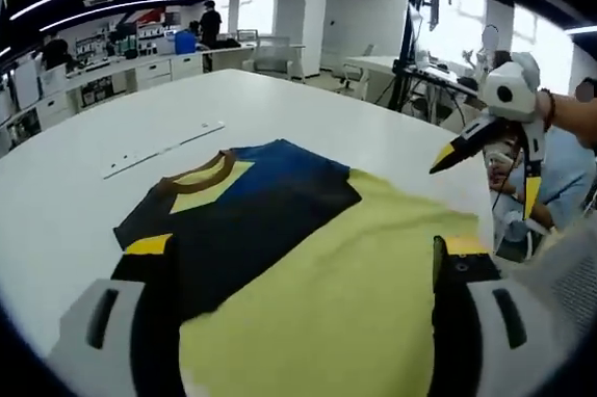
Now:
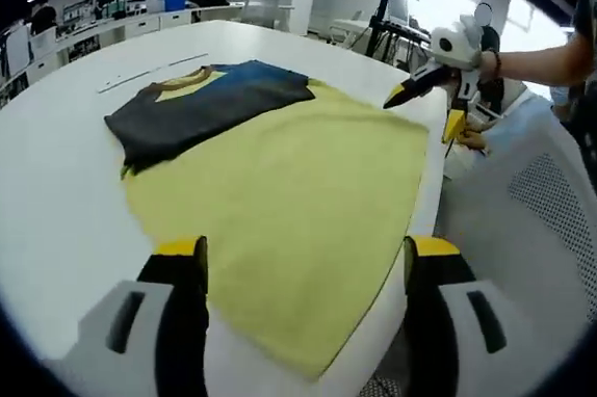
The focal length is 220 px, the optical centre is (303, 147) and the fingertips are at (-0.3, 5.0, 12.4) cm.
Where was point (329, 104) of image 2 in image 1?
[378, 207]
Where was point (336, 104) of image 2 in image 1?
[385, 205]
